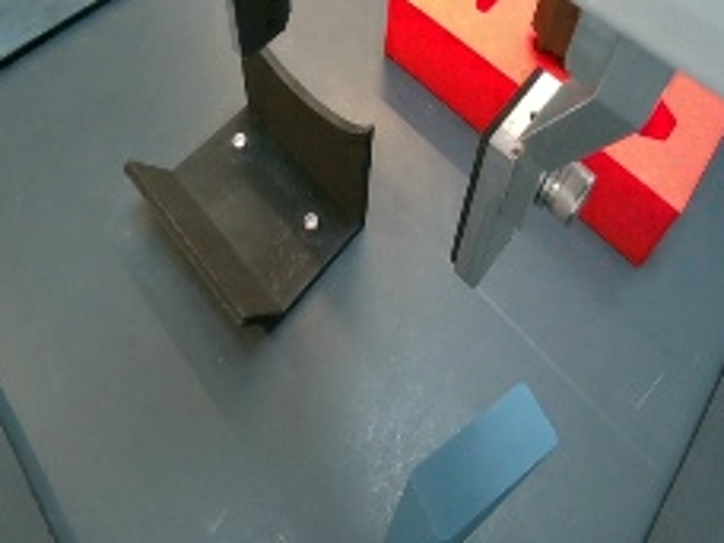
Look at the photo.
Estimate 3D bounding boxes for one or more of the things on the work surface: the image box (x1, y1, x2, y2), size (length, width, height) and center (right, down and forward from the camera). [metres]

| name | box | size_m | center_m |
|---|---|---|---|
| black plastic holder | [124, 51, 375, 324] | [0.118, 0.105, 0.061] | [-0.073, -0.049, 0.314] |

